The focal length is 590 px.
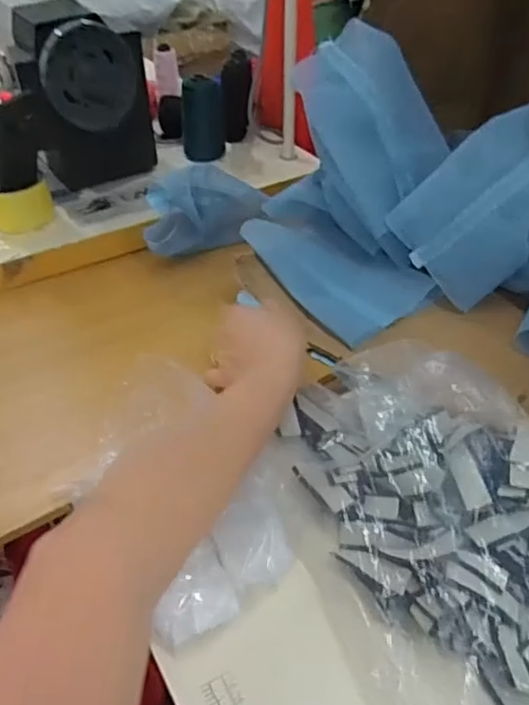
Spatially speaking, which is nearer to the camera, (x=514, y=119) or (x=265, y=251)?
(x=514, y=119)

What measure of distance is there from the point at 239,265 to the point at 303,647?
1.353 ft

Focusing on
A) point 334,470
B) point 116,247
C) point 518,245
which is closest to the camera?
point 334,470

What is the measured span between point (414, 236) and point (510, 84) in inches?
21.92

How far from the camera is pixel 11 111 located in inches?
28.88

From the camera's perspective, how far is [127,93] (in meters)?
0.81

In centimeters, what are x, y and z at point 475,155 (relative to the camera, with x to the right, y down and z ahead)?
(20.3, -18.8, 59.7)

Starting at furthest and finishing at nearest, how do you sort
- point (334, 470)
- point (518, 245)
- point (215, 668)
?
point (518, 245), point (334, 470), point (215, 668)

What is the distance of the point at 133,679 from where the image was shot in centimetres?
26.3

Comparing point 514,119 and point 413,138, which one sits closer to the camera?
point 514,119

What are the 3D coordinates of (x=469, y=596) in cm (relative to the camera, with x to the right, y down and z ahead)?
(13.2, 15.9, 37.3)

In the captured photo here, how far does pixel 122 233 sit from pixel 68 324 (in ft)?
0.51

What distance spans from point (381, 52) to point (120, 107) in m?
0.35

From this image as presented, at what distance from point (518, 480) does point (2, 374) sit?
20.13 inches

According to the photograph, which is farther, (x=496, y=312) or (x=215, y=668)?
(x=496, y=312)

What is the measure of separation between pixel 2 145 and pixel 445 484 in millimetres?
656

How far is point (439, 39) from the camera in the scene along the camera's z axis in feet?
3.24

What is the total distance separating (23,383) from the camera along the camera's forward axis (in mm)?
620

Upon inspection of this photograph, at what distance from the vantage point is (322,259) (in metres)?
0.70

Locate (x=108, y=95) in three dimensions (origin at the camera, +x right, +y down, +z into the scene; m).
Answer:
(-0.203, -0.331, 0.794)

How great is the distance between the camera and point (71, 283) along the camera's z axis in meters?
0.74

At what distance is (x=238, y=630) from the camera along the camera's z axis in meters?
0.39

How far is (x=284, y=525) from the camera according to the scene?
44.3 cm
